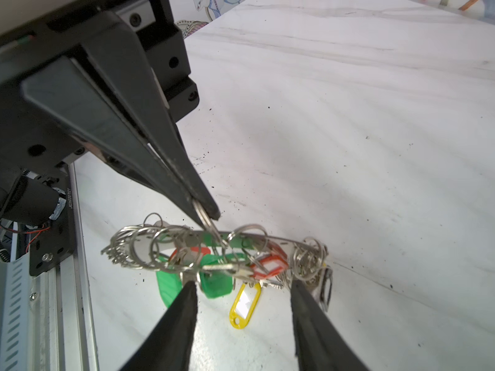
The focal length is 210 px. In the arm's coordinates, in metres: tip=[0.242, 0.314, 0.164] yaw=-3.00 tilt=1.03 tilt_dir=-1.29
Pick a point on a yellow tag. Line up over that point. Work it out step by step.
Yellow tag: at (242, 308)
Where the gripper would land: (272, 303)
Gap right in the picture ≈ -0.033 m
Gap up in the picture ≈ -0.004 m
Picture right, in the arm's axes = (cos(yaw), sin(yaw)) = (cos(-3.00), sin(-3.00)) = (-0.990, -0.141)
Picture up, in the arm's axes = (-sin(yaw), cos(yaw)) = (0.141, -0.990)
Move = gap right * picture right + gap up * picture up = -0.033 * (-0.990, -0.141) + (-0.004) * (0.141, -0.990) = (0.032, 0.009) m
Goal = tip + move = (0.242, 0.314) + (0.032, 0.009) = (0.274, 0.323) m
Distance to move = sqrt(0.032^2 + 0.009^2) = 0.033 m
Lined up already (within 0.02 m)? 0.033 >= 0.02, so no
